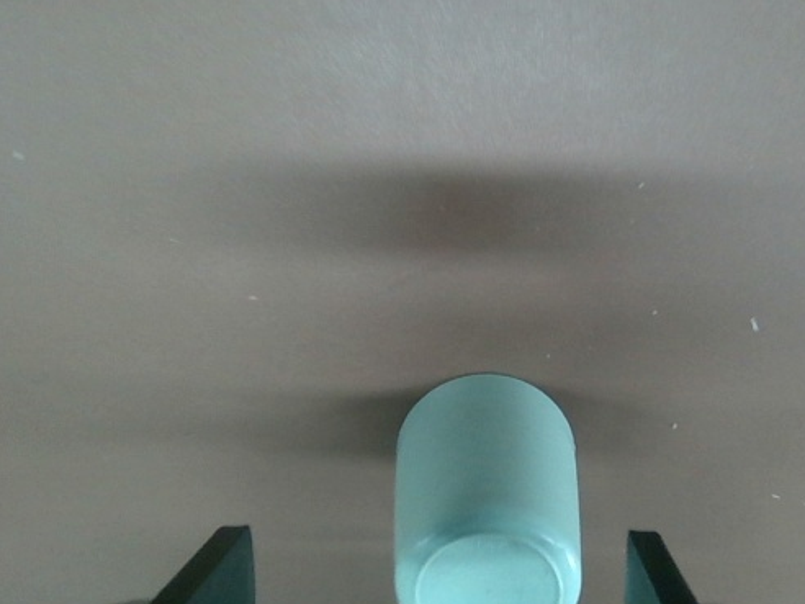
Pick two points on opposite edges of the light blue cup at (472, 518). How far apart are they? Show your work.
Actual span ≈ 5.8 cm
Edge pixels: (396, 518), (578, 518)
Apparent span = 578 − 396 = 182 px
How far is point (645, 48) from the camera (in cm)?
22.0
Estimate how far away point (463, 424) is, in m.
0.224
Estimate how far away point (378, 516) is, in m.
0.274
